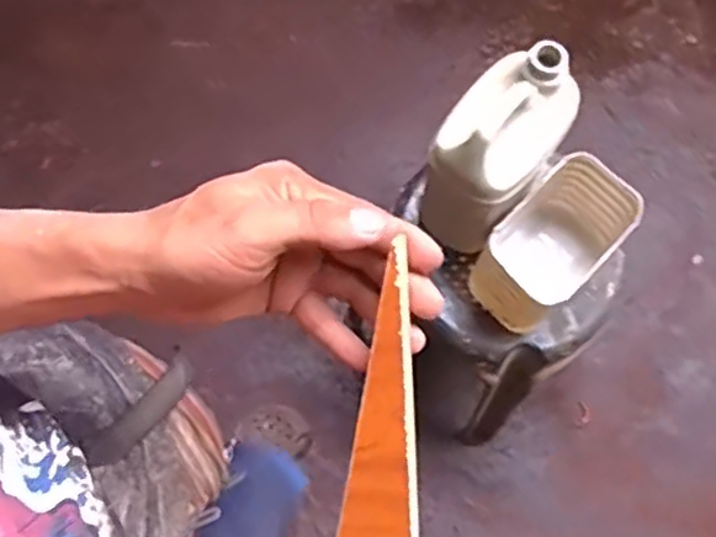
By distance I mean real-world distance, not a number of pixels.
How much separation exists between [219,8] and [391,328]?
1377mm

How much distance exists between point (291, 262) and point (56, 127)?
134.3 cm

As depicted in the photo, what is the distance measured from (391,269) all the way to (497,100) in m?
0.495

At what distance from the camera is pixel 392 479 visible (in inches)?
14.26

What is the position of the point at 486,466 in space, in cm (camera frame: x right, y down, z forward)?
(23.3, 35.9, 138.4)

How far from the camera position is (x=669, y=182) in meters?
1.534

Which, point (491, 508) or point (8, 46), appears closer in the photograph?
point (491, 508)

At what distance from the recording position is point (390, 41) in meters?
1.524

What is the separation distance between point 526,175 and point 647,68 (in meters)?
0.948

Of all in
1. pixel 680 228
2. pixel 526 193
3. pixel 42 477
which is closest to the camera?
pixel 42 477

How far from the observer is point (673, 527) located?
123.9 centimetres

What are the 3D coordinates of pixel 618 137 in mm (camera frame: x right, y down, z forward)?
(531, -268, 1556)

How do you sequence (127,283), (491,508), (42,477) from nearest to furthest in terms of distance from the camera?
(127,283) → (42,477) → (491,508)

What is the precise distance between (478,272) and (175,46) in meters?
0.932

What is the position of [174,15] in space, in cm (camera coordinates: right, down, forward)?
(-38.0, -52.5, 157.8)

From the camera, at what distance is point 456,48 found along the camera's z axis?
59.90 inches

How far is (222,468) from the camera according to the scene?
60.7 centimetres

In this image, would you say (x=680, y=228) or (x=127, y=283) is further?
(x=680, y=228)

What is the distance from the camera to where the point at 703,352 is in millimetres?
1450

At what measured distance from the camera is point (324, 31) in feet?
4.995

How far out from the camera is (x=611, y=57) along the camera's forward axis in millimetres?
1590

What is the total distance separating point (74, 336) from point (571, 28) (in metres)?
1.335
